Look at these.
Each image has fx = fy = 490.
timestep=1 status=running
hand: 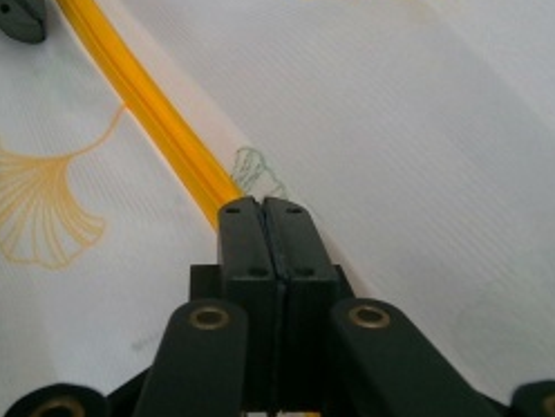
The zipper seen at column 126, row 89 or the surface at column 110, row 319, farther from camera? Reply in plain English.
Farther: the zipper seen at column 126, row 89
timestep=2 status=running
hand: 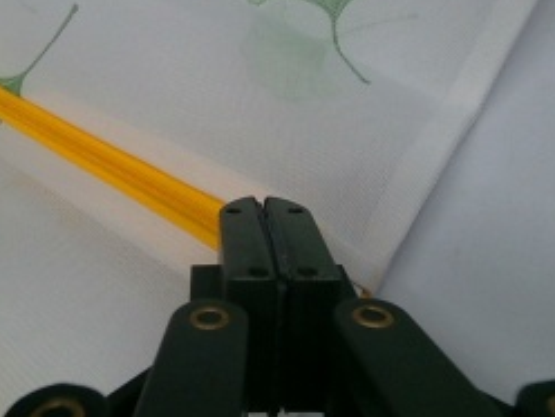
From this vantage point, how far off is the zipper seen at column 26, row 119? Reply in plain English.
It's 16.7 cm away.
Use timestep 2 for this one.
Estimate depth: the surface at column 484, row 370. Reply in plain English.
That's 12.0 cm.
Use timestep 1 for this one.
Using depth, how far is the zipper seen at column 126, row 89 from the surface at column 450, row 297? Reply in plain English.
roughly 11.5 cm
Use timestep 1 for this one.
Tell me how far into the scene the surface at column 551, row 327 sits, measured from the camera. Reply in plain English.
Roughly 12.0 cm from the viewpoint.
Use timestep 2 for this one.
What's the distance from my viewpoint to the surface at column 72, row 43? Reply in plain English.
That's 18.3 cm.
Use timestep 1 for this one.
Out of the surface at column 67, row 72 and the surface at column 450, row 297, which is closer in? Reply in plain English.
The surface at column 450, row 297 is closer.
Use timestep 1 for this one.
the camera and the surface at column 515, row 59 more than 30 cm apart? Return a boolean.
false
